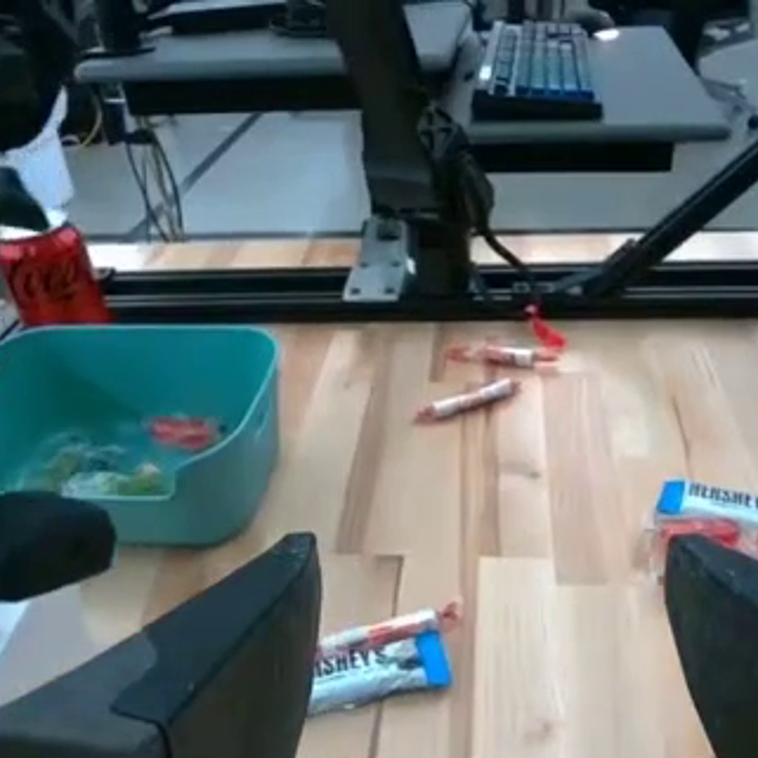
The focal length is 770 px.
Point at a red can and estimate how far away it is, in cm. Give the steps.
Position in the image: (46, 263)
Endpoints: (10, 290), (91, 263)
Size in pixels = sqrt((91 - 10)**2 + (290 - 263)**2) = 85 px
True size ~ 6.2 cm
Distance from the camera = focal length * true size / size in pixels = 770 * 6.2 / 85 = 56.2 cm
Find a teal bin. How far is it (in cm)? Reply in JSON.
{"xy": [86, 379], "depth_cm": 54.7}
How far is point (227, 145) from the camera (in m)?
3.698
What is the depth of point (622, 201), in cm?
96.5
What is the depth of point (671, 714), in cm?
35.7
